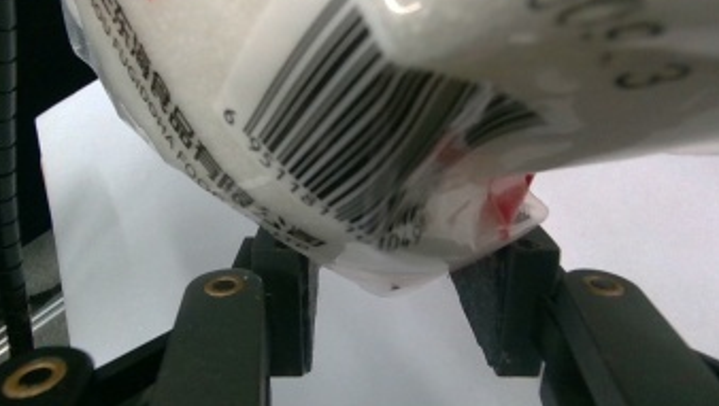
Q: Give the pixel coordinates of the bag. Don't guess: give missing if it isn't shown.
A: 409,94
